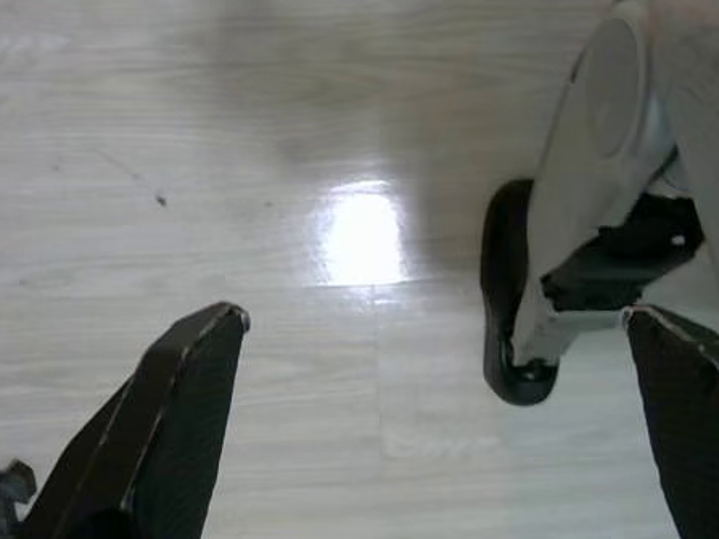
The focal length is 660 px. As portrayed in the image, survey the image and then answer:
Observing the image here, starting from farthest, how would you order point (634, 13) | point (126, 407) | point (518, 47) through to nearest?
point (518, 47) > point (634, 13) > point (126, 407)

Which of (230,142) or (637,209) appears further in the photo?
(230,142)

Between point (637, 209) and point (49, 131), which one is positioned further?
point (49, 131)

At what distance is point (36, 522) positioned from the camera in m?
0.070

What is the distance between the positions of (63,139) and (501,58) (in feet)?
1.145

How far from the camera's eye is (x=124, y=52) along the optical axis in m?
0.500

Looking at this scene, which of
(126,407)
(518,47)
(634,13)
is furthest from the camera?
(518,47)

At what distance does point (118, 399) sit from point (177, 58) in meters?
0.465

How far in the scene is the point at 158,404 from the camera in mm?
80

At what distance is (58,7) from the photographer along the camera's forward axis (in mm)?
493

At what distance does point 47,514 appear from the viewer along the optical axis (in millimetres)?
70

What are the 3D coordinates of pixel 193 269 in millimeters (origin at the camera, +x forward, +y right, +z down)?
(541, -135, 0)

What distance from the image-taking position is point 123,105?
50.9cm

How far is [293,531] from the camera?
59.8 cm

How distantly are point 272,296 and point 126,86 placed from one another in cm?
20.2

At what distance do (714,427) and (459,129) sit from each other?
0.458 metres

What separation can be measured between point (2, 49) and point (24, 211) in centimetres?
12.6

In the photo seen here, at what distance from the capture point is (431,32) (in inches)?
19.66

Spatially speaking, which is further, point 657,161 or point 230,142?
point 230,142

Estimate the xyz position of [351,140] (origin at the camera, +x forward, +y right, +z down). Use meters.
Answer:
(0.521, -0.006, -0.103)

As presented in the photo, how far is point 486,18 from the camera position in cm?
49.6

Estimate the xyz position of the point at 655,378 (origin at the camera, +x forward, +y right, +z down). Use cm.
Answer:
(10.0, 4.6, 1.7)

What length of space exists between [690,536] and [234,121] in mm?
473
